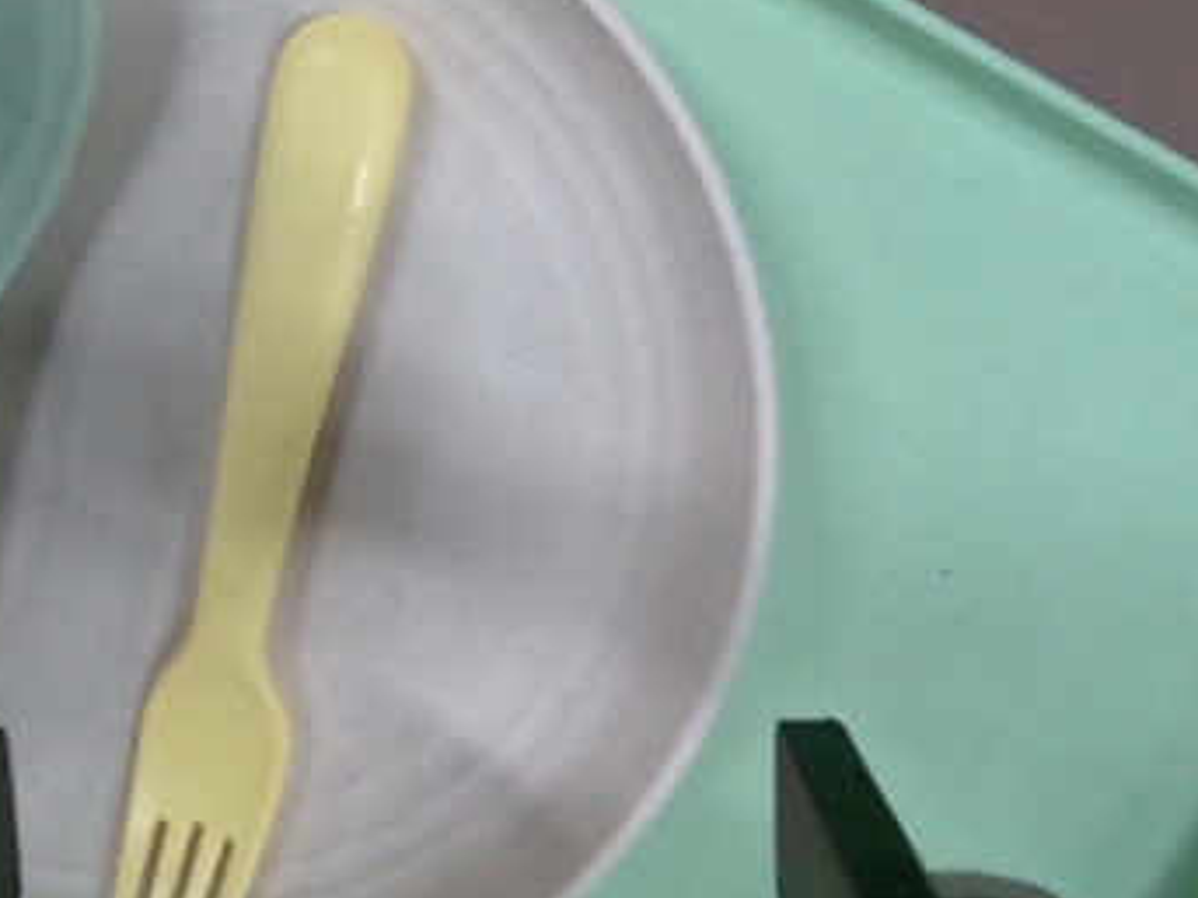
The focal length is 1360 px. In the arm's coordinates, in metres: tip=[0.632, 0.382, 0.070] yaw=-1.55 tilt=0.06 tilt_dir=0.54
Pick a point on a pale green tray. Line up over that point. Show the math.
Pale green tray: pixel (1143, 473)
Spot straight below the gripper: (431, 596)
Gap right in the picture ≈ 0.119 m
Gap up in the picture ≈ 0.020 m
Picture right, in the arm's axes = (cos(yaw), sin(yaw)) = (cos(-1.55), sin(-1.55)) = (0.021, -1.000)
Picture up, in the arm's axes = (-sin(yaw), cos(yaw)) = (1.000, 0.021)
Move = gap right · picture right + gap up · picture up = 0.119 · (0.021, -1.000) + 0.020 · (1.000, 0.021) = (0.022, -0.119) m
Goal = tip + move = (0.632, 0.382) + (0.022, -0.119) = (0.654, 0.263) m
Length of the move = √(0.022² + (-0.119)²) = 0.121 m
Lined up before moving (within 0.02 m)? 0.121 ≥ 0.02, so no
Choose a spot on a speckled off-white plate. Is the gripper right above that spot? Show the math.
Speckled off-white plate: pixel (522, 585)
Spot straight below the gripper: (431, 596)
Gap right in the picture ≈ 0.015 m
Gap up in the picture ≈ 0.002 m
Picture right, in the arm's axes = (cos(yaw), sin(yaw)) = (cos(-1.55), sin(-1.55)) = (0.021, -1.000)
Picture up, in the arm's axes = (-sin(yaw), cos(yaw)) = (1.000, 0.021)
Move = gap right · picture right + gap up · picture up = 0.015 · (0.021, -1.000) + 0.002 · (1.000, 0.021) = (0.002, -0.015) m
Goal = tip + move = (0.632, 0.382) + (0.002, -0.015) = (0.634, 0.367) m
Length of the move = √(0.002² + (-0.015)²) = 0.015 m
Lined up (within 0.02 m)? 0.015 < 0.02, so yes
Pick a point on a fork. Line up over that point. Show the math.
Fork: pixel (218, 732)
Spot straight below the gripper: (431, 596)
Gap right in the picture ≈ -0.035 m
Gap up in the picture ≈ -0.020 m
Picture right, in the arm's axes = (cos(yaw), sin(yaw)) = (cos(-1.55), sin(-1.55)) = (0.021, -1.000)
Picture up, in the arm's axes = (-sin(yaw), cos(yaw)) = (1.000, 0.021)
Move = gap right · picture right + gap up · picture up = -0.035 · (0.021, -1.000) + (-0.020) · (1.000, 0.021) = (-0.021, 0.035) m
Goal = tip + move = (0.632, 0.382) + (-0.021, 0.035) = (0.611, 0.417) m
Length of the move = √((-0.021)² + 0.035²) = 0.041 m
Lined up before moving (within 0.02 m)? 0.041 ≥ 0.02, so no
